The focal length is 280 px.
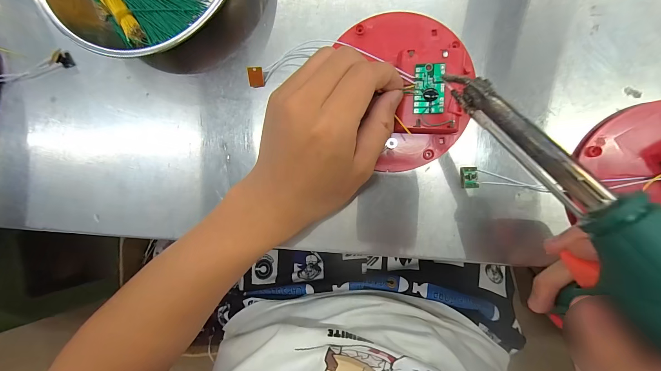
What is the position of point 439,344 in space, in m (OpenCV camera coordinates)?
(0.114, 0.167, 0.297)

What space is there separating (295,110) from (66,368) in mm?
276

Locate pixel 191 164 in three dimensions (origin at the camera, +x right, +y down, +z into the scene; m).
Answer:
(-0.128, -0.020, 0.259)

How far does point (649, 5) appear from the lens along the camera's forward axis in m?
0.203

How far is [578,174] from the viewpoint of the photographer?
0.129 metres

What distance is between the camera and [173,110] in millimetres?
260

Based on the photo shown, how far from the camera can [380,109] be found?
190 millimetres

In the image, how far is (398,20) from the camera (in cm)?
22.3

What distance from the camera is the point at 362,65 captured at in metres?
0.168

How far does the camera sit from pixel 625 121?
0.668 feet

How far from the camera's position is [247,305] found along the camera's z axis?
1.208 ft

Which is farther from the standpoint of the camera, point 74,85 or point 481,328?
point 481,328

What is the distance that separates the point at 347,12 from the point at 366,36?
1.13 inches

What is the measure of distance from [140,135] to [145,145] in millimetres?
11

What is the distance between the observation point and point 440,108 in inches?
8.02

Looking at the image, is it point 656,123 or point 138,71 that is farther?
point 138,71

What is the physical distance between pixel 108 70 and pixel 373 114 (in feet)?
0.835

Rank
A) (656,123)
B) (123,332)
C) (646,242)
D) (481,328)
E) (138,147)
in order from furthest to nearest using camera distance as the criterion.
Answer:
(481,328) → (138,147) → (123,332) → (656,123) → (646,242)

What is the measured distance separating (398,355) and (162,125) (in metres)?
0.312

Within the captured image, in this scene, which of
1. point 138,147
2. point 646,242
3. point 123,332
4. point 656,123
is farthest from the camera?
point 138,147

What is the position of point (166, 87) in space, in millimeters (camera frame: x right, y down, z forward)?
(-151, -91, 260)

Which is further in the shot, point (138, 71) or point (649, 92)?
point (138, 71)

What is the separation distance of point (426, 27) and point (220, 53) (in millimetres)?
202
